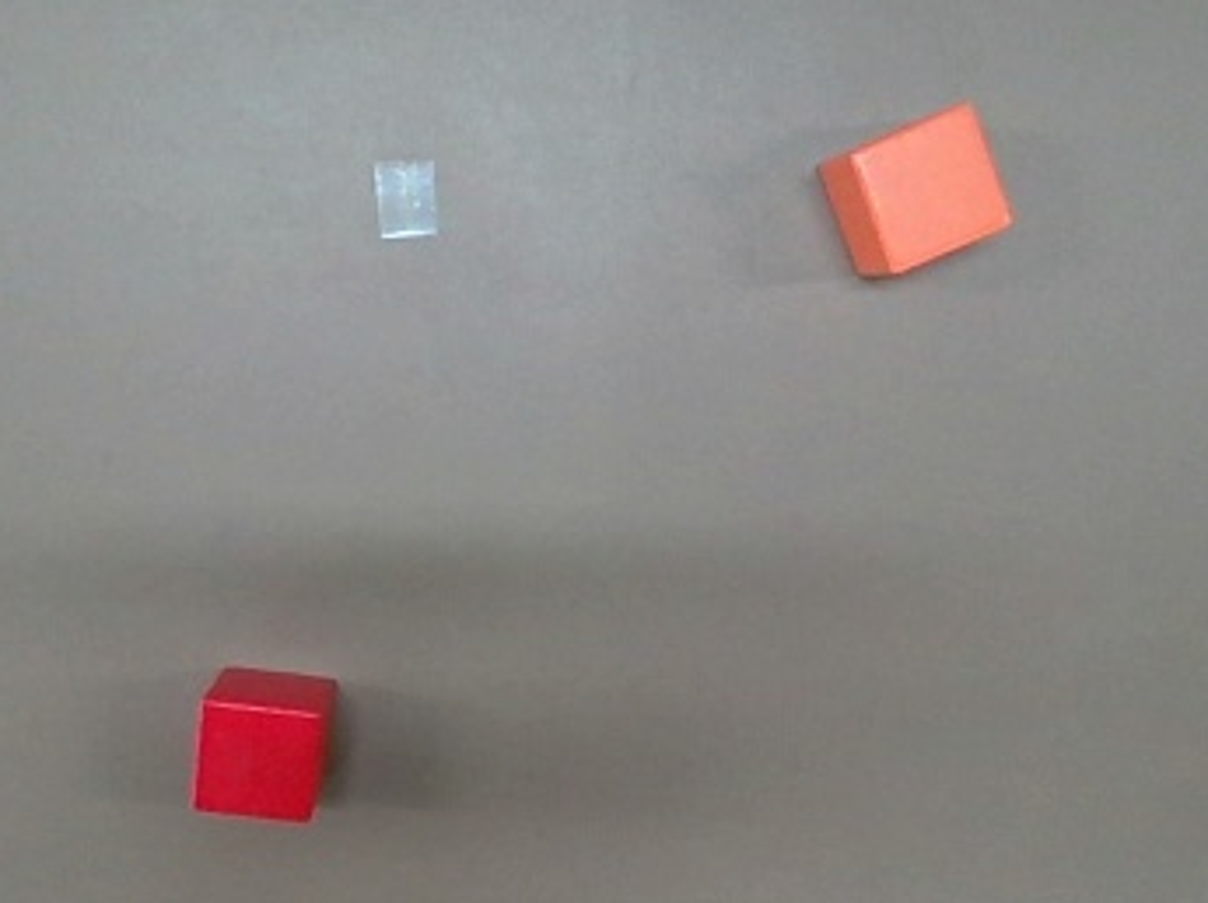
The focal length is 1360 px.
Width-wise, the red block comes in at 2 inches.
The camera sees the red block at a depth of 22 inches.
